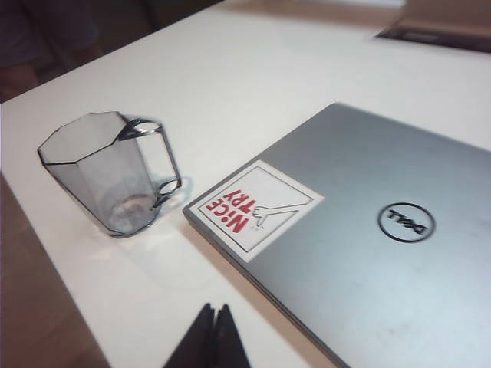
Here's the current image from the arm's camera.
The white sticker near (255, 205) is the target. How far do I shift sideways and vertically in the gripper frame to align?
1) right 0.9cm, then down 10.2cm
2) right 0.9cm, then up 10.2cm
1)
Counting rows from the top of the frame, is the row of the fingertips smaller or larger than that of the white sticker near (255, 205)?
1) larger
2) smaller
1)
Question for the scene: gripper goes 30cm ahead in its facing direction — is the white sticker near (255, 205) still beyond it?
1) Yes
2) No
2)
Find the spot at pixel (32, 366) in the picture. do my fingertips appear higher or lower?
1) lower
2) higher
2)
